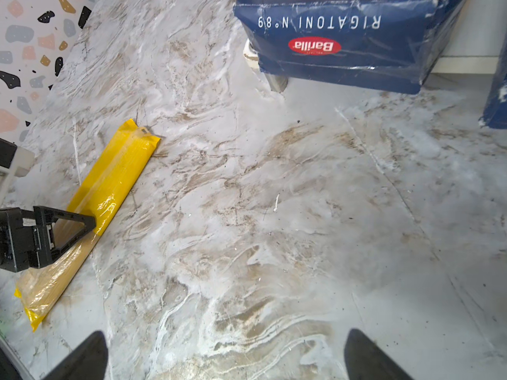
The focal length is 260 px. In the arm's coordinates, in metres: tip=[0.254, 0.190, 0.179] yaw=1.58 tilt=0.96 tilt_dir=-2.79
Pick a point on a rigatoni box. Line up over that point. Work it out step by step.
Rigatoni box: at (342, 35)
Where the gripper would land: (307, 332)
Error right in the image: about 0.065 m
Error up in the image: about 0.171 m
Image right, in the arm's axes = (cos(yaw), sin(yaw)) = (cos(1.58), sin(1.58)) = (-0.009, 1.000)
Image up, in the arm's axes = (-sin(yaw), cos(yaw)) = (-1.000, -0.009)
Move = error right * image right + error up * image up = 0.065 * (-0.009, 1.000) + 0.171 * (-1.000, -0.009) = (-0.172, 0.063) m
New position = tip + move = (0.254, 0.190) + (-0.172, 0.063) = (0.082, 0.253) m
Length of the move = sqrt((-0.172)^2 + 0.063^2) = 0.183 m
Lined up before the move (within 0.02 m)? 0.183 >= 0.02, so no
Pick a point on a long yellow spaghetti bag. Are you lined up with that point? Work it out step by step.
Long yellow spaghetti bag: at (115, 179)
Where the gripper would land: (307, 332)
Error right in the image: about -0.239 m
Error up in the image: about 0.178 m
Image right, in the arm's axes = (cos(yaw), sin(yaw)) = (cos(1.58), sin(1.58)) = (-0.009, 1.000)
Image up, in the arm's axes = (-sin(yaw), cos(yaw)) = (-1.000, -0.009)
Move = error right * image right + error up * image up = -0.239 * (-0.009, 1.000) + 0.178 * (-1.000, -0.009) = (-0.176, -0.241) m
New position = tip + move = (0.254, 0.190) + (-0.176, -0.241) = (0.078, -0.051) m
Length of the move = sqrt((-0.176)^2 + (-0.241)^2) = 0.298 m
Lined up (within 0.02 m)? 0.298 >= 0.02, so no
